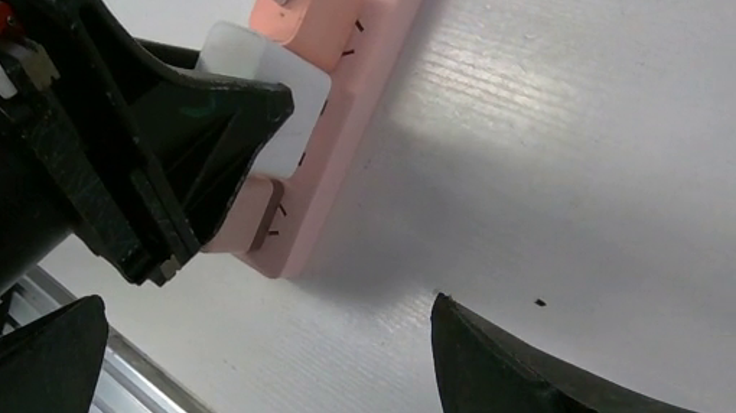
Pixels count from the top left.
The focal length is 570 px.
What's the left-right separation from the fingertips to the white adapter at column 234, row 51? Answer: Left: 1.6 centimeters.
Would the gripper still be short of the white adapter at column 234, row 51 after advancing 9 centimeters in the direction it points? Answer: Yes.
